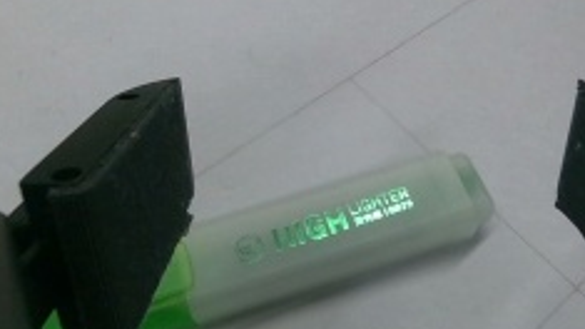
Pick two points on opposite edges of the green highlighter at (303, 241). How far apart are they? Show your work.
Real span: about 2.4 cm
Opposite edges: (289, 197), (319, 287)
Span in pixels = sqrt((319 - 289)^2 + (287 - 197)^2) = 95 px
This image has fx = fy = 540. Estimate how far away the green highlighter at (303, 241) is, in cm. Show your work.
Depth = focal length * real span / span in pixels = 540 * 2.4 / 95 = 13.6 cm
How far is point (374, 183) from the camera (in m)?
0.142
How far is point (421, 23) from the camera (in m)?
0.191
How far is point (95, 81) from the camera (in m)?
0.173
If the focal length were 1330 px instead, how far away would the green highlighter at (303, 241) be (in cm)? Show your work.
Depth = focal length * real span / span in pixels = 1330 * 2.4 / 95 = 33.6 cm
